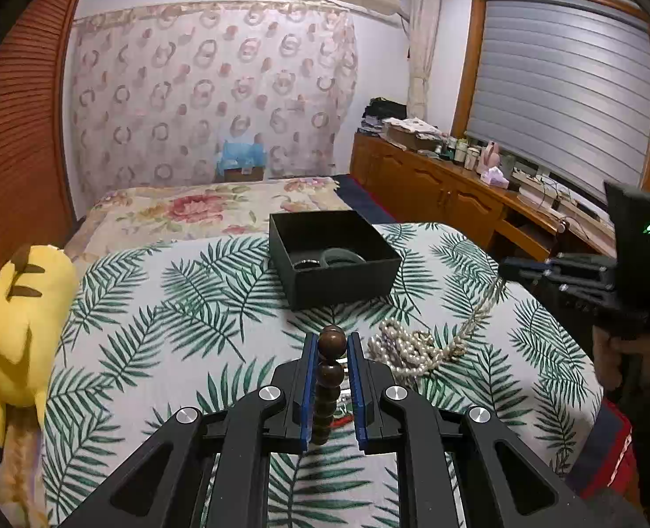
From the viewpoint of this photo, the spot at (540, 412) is 0.19 m away.
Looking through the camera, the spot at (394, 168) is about 1.85 m away.
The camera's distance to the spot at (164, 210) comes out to 1.05 m.
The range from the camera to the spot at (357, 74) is 1.88 m.
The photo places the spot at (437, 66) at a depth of 1.65 m.
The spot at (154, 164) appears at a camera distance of 1.66 m.
